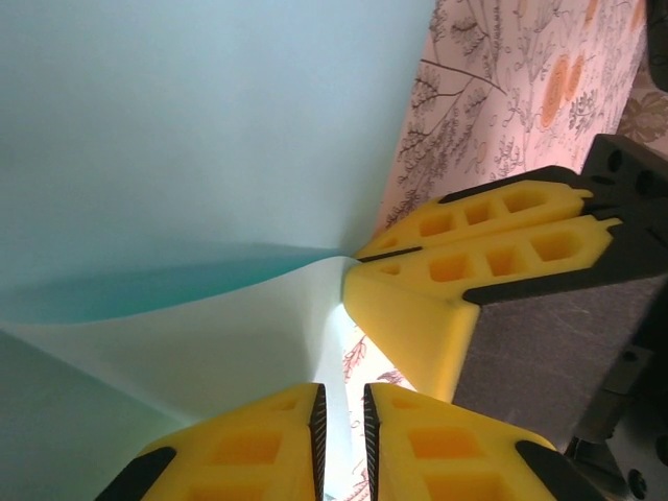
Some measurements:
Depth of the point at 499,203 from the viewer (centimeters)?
Around 11.2 centimeters
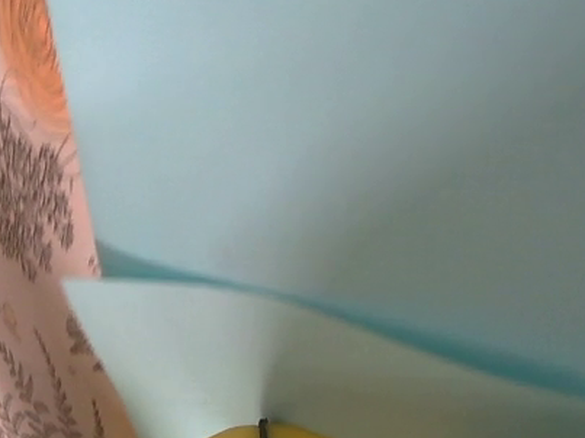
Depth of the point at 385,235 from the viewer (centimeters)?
Around 6.8 centimeters
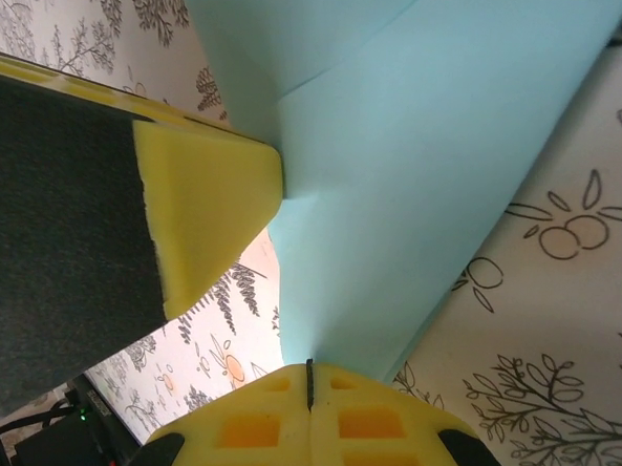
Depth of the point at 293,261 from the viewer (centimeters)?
Around 9.9 centimeters
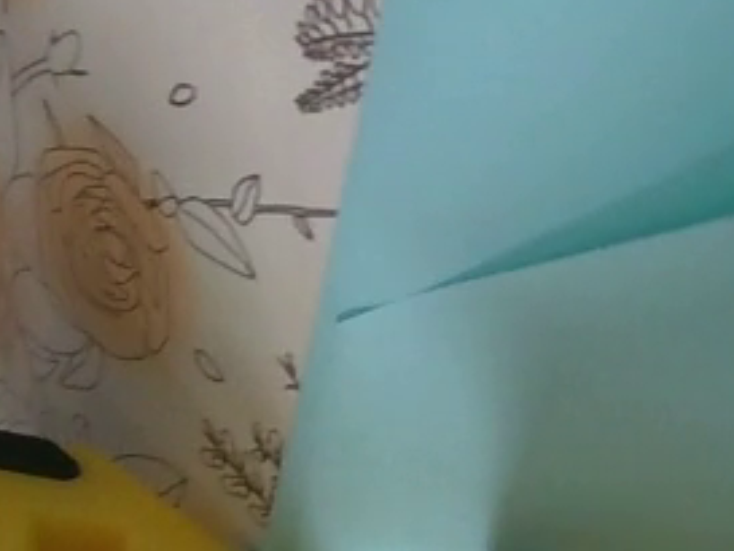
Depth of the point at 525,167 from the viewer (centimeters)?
Around 7.7 centimeters
